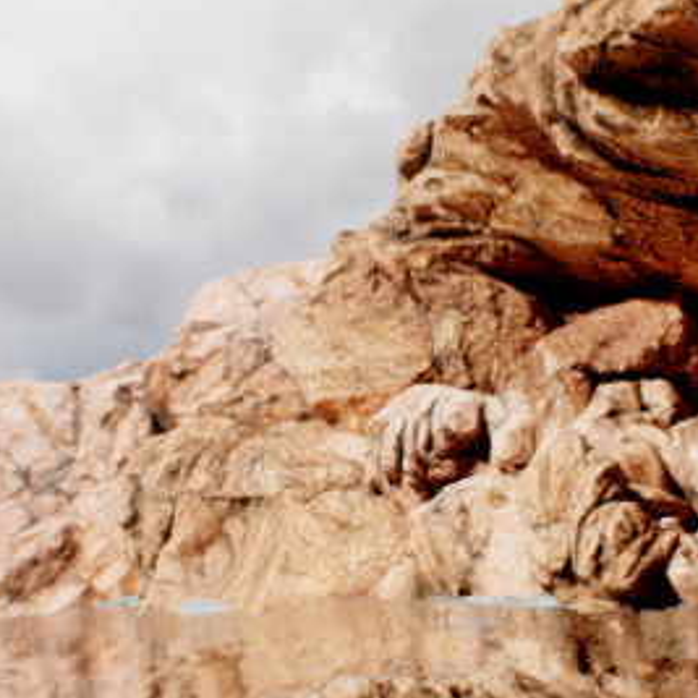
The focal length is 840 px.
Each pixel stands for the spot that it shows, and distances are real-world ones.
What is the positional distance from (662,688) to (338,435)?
46929 millimetres

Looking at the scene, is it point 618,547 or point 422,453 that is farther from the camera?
point 422,453

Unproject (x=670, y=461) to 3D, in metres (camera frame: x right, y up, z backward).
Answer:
(17.18, -6.14, -43.22)

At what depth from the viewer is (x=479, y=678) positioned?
2211cm

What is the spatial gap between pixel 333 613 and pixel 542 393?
59.2 feet

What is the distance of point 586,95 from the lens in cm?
4185

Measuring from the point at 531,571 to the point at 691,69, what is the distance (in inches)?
961

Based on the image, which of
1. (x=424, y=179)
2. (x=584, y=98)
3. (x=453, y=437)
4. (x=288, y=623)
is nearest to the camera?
(x=584, y=98)

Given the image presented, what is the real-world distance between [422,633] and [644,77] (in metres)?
27.4

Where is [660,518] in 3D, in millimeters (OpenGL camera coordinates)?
(15299, -8449, -39462)

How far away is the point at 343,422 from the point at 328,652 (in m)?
34.0

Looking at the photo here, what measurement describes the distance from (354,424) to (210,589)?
17.6m

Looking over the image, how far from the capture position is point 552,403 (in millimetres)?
47379

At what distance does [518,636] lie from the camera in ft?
110

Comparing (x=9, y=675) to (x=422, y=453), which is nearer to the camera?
(x=9, y=675)

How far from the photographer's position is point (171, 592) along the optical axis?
6204cm

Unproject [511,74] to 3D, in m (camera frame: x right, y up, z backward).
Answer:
(9.33, 15.12, -49.12)

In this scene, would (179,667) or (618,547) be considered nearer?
(618,547)

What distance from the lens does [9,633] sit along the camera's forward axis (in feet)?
202

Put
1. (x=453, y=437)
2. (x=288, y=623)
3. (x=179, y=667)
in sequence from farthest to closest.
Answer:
(x=453, y=437), (x=288, y=623), (x=179, y=667)

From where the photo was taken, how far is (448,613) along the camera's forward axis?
42.2 m

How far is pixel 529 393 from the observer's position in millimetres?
51145

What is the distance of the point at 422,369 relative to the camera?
63.1 m
